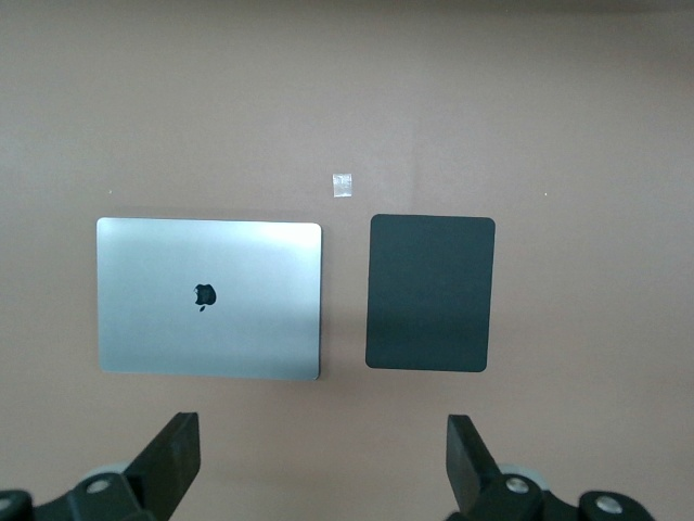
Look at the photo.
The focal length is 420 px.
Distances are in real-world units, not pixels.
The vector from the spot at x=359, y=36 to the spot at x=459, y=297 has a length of 36.5 cm.
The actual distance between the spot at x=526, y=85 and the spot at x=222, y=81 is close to 39.5 cm.
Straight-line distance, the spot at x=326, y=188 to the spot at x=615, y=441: 51.7 cm.
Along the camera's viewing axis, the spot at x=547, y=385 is 56.3 cm out.
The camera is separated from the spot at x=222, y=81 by 55.0 cm.
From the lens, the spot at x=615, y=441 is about 56.4 cm away.
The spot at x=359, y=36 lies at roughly 54.0 cm from the camera.
